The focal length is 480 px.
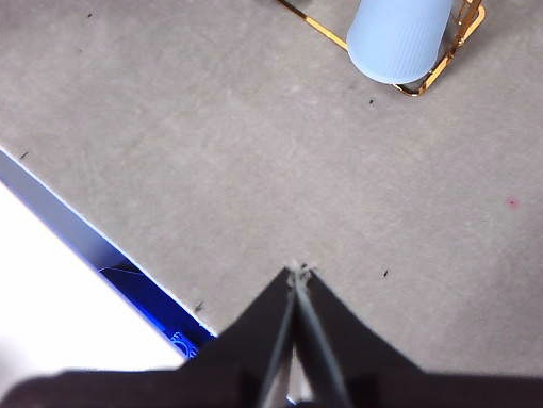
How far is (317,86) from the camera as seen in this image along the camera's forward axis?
0.460 meters

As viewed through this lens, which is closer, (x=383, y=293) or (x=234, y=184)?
(x=383, y=293)

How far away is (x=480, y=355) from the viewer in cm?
39.0

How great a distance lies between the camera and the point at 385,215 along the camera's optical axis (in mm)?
424

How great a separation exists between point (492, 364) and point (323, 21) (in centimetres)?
35.3

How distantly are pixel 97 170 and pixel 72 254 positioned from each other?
3.04 inches

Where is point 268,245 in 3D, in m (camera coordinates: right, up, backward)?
(-0.002, -0.036, -0.424)

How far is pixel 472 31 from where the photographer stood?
0.465m

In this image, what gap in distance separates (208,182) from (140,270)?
9.6 centimetres

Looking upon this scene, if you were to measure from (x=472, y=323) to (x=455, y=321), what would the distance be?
0.55 inches

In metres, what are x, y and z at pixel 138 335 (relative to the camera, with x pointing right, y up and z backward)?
(-0.108, -0.107, -0.407)

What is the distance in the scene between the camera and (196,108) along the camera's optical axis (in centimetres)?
46.1

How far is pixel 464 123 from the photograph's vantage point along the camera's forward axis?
0.442 meters

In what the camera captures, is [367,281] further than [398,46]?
Yes

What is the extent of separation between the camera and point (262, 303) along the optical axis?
0.106 m

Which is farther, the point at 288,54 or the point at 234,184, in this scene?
the point at 288,54

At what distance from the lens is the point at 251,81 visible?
0.466m

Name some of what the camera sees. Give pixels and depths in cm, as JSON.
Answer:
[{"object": "rack", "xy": [474, 6], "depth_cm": 39.7}]
